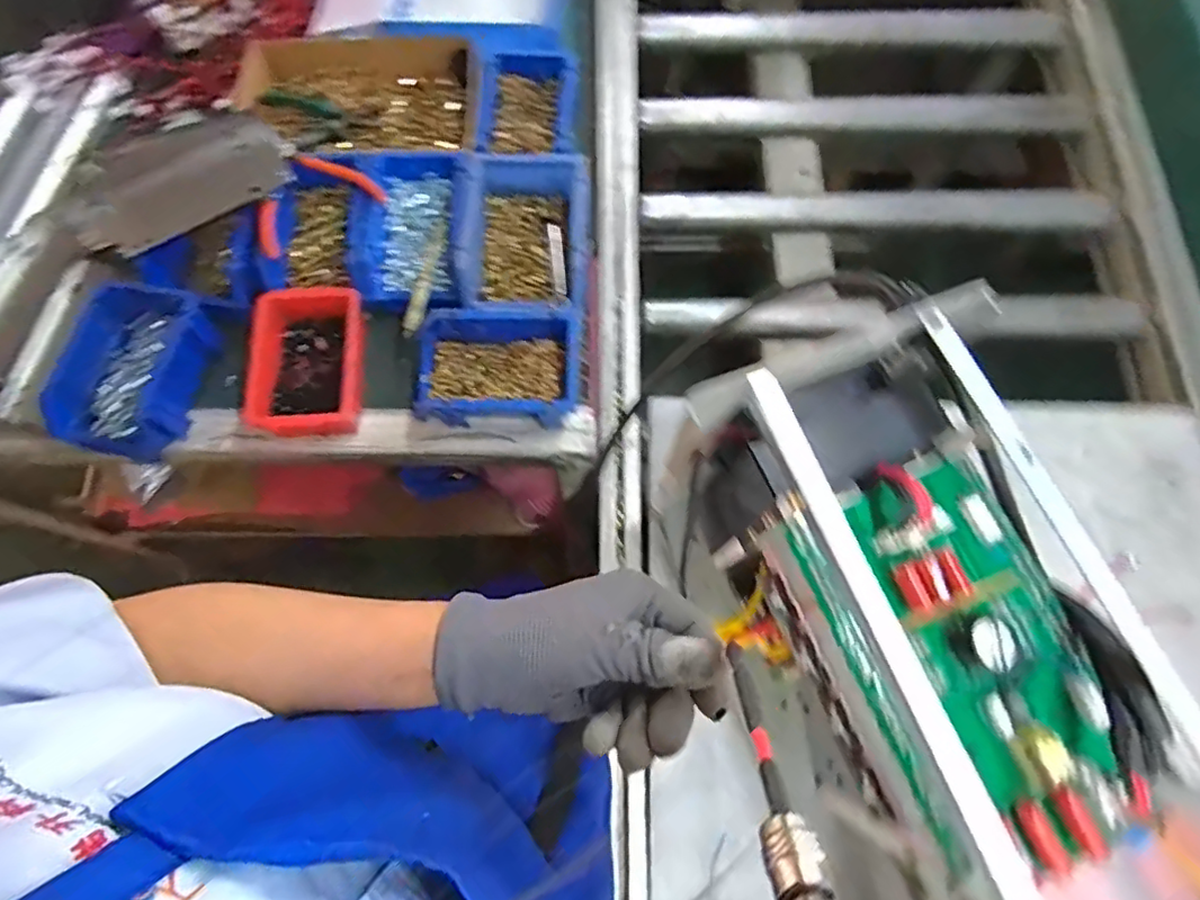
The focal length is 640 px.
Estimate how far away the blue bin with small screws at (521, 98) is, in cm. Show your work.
Edges: (479, 102), (577, 102)
True span ~ 11.1 cm
Span in the image = 577 - 479 = 98 px
Distance = focal length * true span / span in the image = 640 * 11.1 / 98 = 72.5 cm
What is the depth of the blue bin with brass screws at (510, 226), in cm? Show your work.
Edges: (527, 155), (527, 306)
True span ~ 15.8 cm
Span in the image = 306 - 155 = 151 px
Distance = focal length * true span / span in the image = 640 * 15.8 / 151 = 67.0 cm
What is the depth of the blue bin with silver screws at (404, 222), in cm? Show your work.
Edges: (403, 152), (402, 309)
True span ~ 16.5 cm
Span in the image = sqrt((403 - 402)**2 + (309 - 152)**2) = 157 px
Distance = focal length * true span / span in the image = 640 * 16.5 / 157 = 67.3 cm
